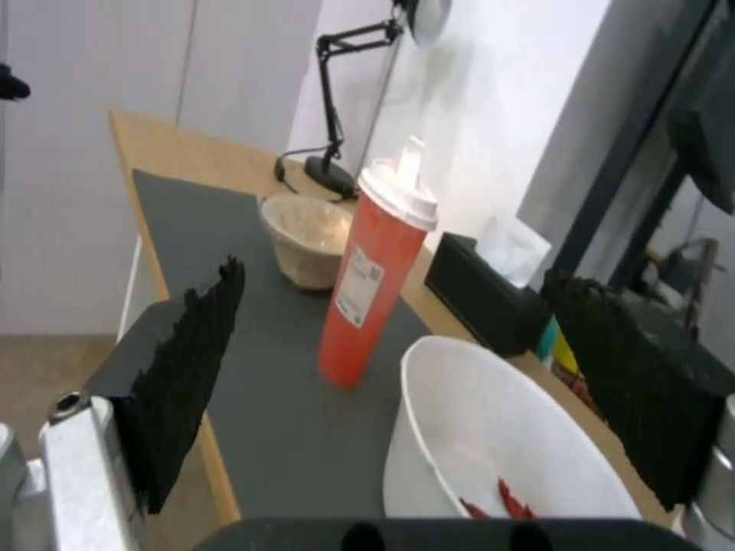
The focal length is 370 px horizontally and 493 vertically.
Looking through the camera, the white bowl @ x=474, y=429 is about 16.8 in away.
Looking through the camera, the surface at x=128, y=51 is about 41.7 in away.
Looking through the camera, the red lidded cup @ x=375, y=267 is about 14.7 in away.
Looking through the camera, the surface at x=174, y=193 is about 23.3 in away.
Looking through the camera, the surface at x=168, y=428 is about 3.1 in away.
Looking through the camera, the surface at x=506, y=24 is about 34.0 in away.
